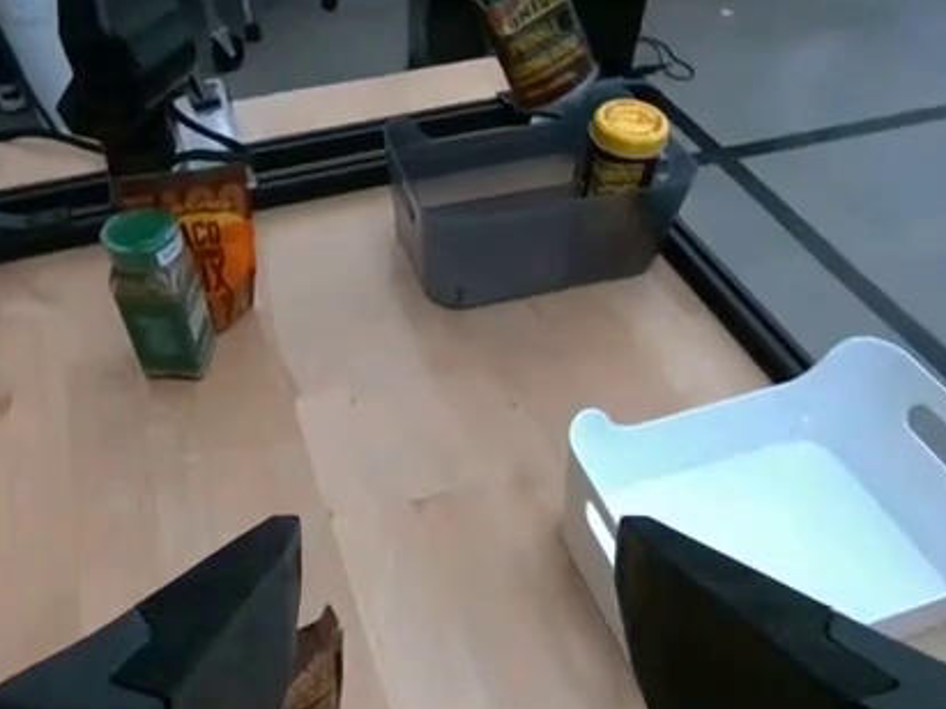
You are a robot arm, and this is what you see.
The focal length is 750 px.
Suppose the arm on whichever side of the frame is closer handles the white tray at (898, 523). Is that the right-side arm? Answer in JSON.
Answer: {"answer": "yes"}
If the image were rotated a full 360 degrees, which side would the white tray at (898, 523) be on, right or left? Answer in JSON.
Answer: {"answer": "right"}
If the photo were flipped horizontally, which side would the yellow-lidded jar be on, left or right? Answer in JSON.
Answer: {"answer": "left"}
Which way, right or left, should a helper shove the yellow-lidded jar, as seen by the camera, so the gap between it and the gripper grows? Answer in JSON.
Answer: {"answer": "right"}
